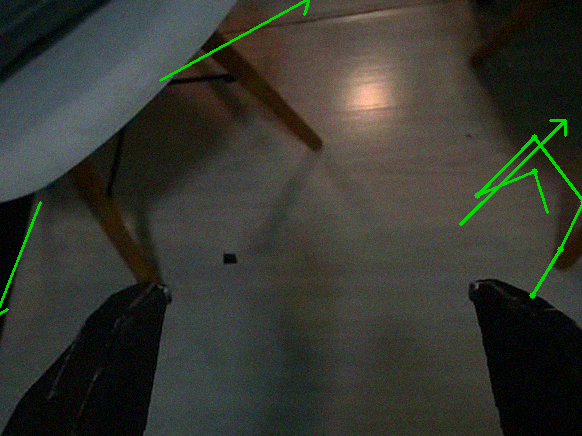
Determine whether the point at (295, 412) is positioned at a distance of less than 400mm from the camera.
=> No.
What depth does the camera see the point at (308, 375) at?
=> Approx. 783mm.
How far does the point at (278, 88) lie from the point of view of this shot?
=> Approx. 950mm.
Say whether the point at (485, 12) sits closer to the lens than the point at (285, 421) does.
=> No.
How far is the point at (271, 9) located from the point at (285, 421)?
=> Approx. 756mm.
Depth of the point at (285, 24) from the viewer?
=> Approx. 1003mm.
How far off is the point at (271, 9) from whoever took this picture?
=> Approx. 1025mm.
